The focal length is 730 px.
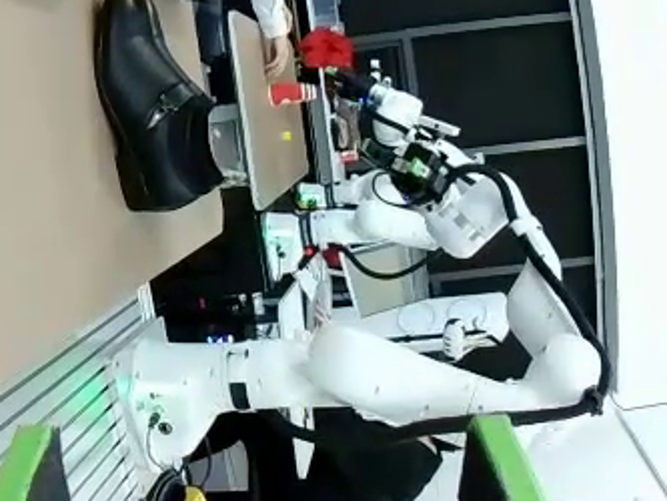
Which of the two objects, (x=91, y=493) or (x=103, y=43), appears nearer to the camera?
(x=103, y=43)

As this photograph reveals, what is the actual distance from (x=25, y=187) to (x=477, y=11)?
400.5cm

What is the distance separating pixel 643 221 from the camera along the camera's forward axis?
396.8 cm

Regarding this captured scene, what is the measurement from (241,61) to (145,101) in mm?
1328

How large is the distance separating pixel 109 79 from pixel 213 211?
1.474ft

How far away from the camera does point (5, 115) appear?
1.882ft

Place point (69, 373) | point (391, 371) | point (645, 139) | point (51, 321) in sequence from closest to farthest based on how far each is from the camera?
point (51, 321), point (69, 373), point (391, 371), point (645, 139)

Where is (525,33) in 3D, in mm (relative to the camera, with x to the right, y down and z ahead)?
(1176, -1297, 4156)

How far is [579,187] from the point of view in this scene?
4296 millimetres

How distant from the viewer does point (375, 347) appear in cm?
104.9

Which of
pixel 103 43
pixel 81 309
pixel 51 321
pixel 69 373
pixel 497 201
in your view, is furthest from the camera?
pixel 497 201

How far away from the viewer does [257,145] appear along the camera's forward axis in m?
2.141

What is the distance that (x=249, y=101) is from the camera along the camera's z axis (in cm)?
208.3

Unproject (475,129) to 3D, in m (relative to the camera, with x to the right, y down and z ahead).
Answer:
(0.877, -0.736, 4.358)

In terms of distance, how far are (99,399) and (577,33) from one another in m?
3.784

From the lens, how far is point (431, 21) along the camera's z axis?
4.242 meters

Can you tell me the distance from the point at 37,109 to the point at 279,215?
1.625 metres

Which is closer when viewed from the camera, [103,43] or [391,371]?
[103,43]

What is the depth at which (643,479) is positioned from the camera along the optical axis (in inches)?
134.14

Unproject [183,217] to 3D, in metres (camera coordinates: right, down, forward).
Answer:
(-0.218, -0.048, 1.040)

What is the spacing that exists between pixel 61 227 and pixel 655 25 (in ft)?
12.903

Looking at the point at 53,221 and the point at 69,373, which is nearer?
the point at 53,221

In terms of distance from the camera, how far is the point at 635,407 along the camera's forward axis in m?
4.082
